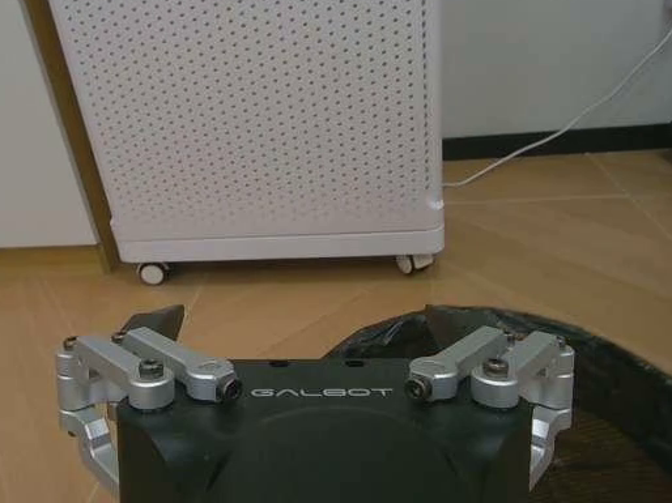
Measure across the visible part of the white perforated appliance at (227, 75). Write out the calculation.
Real span ≈ 53.8 cm
Edges: (73, 78), (436, 72)
Span in pixels = √((436 - 73)² + (78 - 72)²) = 363 px
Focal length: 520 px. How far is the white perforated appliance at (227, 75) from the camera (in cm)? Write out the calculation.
Distance = focal length × real span / span in pixels = 520 × 53.8 / 363 = 77.1 cm
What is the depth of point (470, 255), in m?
0.90
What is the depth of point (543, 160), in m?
1.21
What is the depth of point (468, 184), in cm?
115.1
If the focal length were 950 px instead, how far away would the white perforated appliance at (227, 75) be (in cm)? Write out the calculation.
Distance = focal length × real span / span in pixels = 950 × 53.8 / 363 = 140.8 cm
